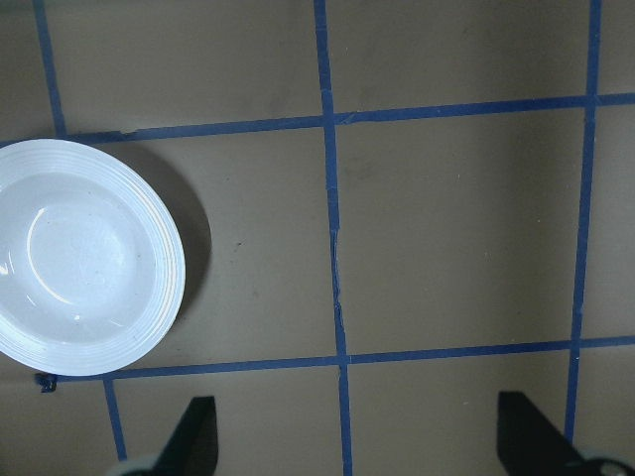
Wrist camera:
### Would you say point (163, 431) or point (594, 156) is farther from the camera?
point (163, 431)

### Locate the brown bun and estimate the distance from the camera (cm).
no brown bun in view

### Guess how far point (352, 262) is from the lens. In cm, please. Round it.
about 45 centimeters

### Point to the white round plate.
(84, 271)

